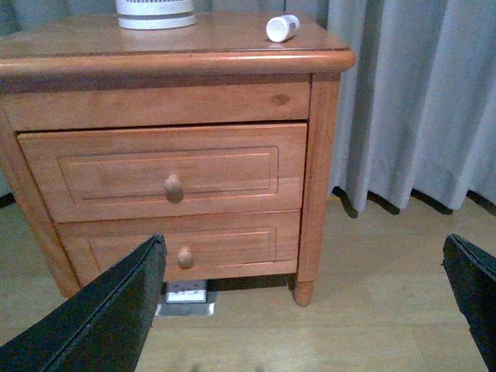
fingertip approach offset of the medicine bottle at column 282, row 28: 0.384 meters
